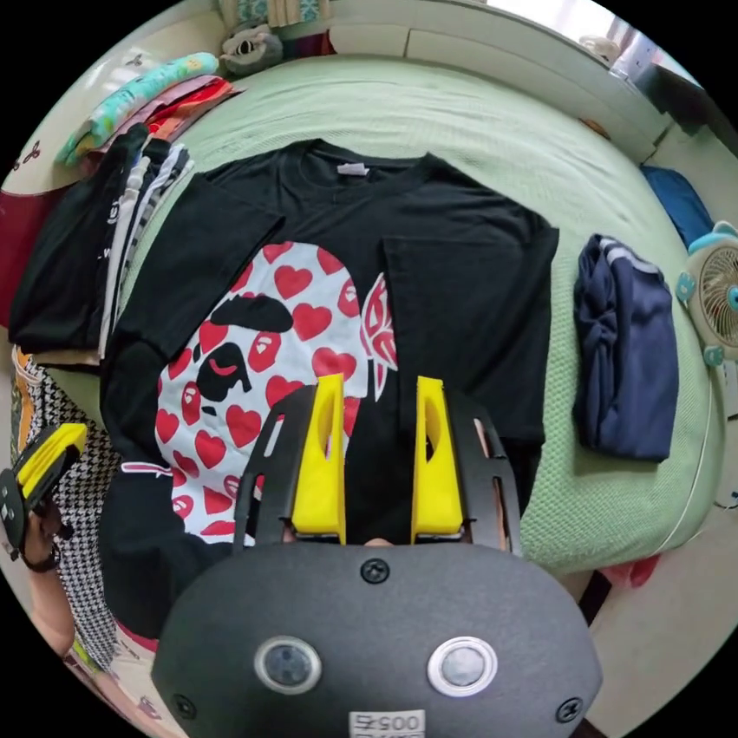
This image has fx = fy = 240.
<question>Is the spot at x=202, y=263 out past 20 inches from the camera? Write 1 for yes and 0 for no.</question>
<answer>0</answer>
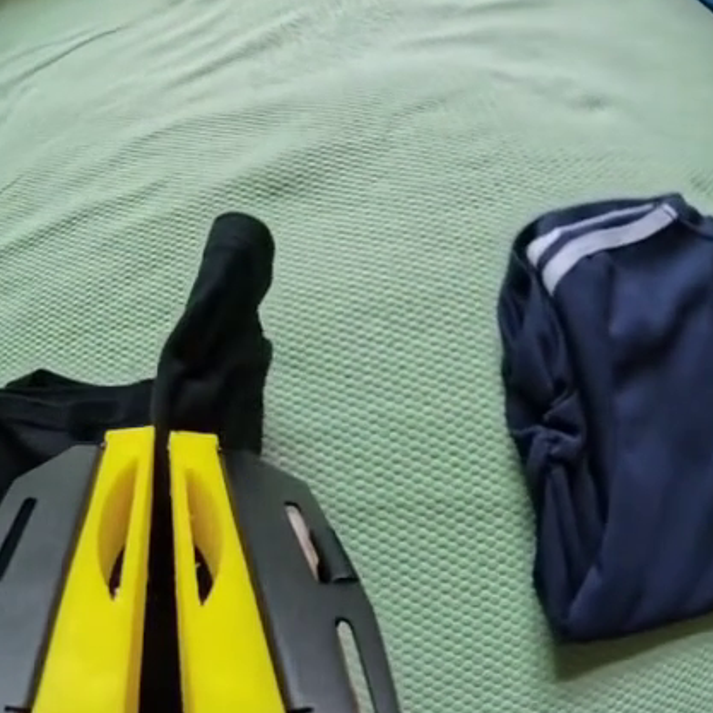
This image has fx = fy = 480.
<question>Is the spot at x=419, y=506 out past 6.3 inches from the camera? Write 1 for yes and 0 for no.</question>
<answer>1</answer>
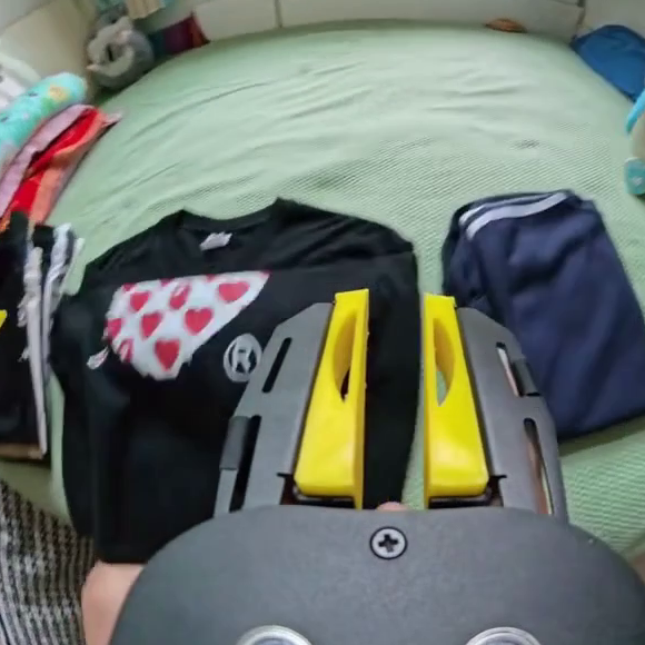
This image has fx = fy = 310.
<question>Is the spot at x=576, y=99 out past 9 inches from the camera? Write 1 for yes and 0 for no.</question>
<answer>1</answer>
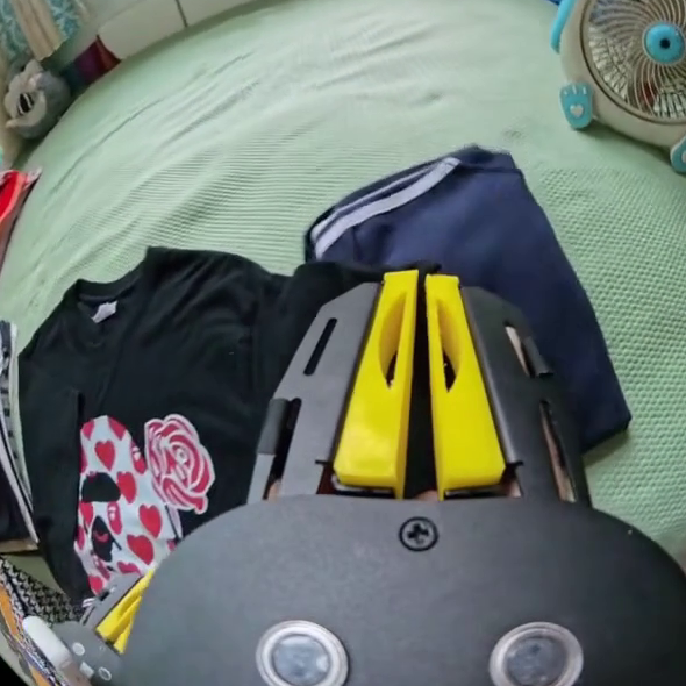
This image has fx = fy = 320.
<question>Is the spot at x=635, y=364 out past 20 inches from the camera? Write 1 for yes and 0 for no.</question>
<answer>0</answer>
